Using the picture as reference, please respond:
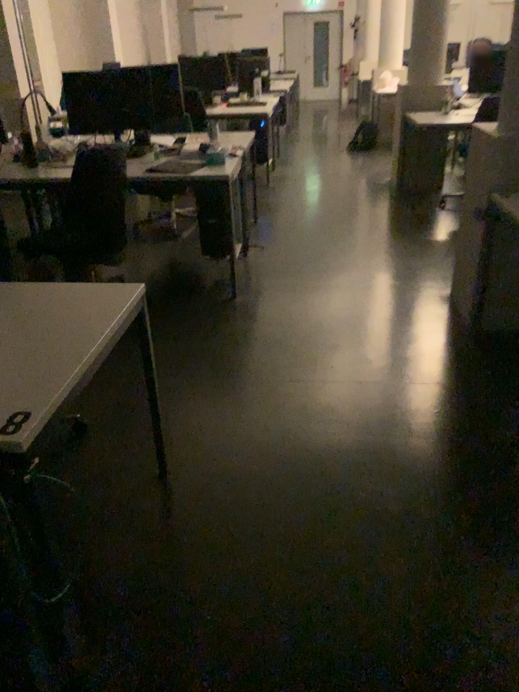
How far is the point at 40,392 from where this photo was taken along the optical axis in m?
1.24

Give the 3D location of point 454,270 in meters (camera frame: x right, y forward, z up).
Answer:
(1.26, 3.72, 0.44)

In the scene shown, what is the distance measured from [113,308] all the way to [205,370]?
1.16m

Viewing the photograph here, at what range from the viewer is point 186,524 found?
1870 mm

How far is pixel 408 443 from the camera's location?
219cm

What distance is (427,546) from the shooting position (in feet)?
5.74

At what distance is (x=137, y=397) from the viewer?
256 cm

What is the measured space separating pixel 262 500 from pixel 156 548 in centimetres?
38

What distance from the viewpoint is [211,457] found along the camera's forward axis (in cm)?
217

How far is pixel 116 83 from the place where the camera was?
3.69 m

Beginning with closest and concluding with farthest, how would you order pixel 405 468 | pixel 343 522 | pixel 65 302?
pixel 65 302 < pixel 343 522 < pixel 405 468

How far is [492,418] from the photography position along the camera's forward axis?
7.58 ft

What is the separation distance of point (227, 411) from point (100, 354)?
1105 millimetres

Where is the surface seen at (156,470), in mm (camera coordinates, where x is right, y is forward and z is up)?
(-371, 2107, -482)

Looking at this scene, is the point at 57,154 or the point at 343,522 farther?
the point at 57,154

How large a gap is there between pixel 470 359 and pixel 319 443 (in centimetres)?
97

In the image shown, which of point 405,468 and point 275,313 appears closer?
point 405,468

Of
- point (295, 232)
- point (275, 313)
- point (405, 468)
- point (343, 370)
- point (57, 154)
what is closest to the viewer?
point (405, 468)

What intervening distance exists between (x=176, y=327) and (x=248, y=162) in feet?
4.65

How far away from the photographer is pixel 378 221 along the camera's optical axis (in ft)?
15.5

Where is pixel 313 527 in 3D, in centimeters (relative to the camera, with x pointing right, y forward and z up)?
(18, 184, -60)

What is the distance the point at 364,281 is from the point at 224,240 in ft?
3.02

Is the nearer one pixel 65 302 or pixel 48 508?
pixel 48 508
